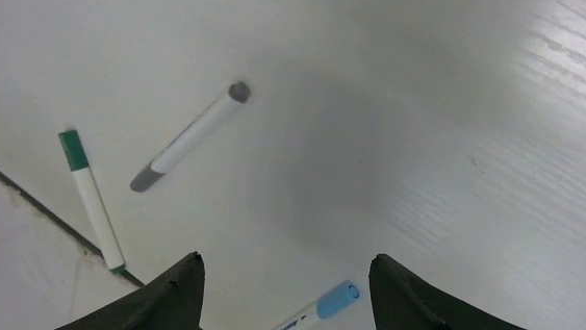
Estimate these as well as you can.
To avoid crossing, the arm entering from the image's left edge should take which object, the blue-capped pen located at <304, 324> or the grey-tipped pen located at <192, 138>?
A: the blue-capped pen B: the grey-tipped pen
B
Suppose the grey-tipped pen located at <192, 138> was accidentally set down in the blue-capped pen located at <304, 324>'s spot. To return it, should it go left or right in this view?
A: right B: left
B
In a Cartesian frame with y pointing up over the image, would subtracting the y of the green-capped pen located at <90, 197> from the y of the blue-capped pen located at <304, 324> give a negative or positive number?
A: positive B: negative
B
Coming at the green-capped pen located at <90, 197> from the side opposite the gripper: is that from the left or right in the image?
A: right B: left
B
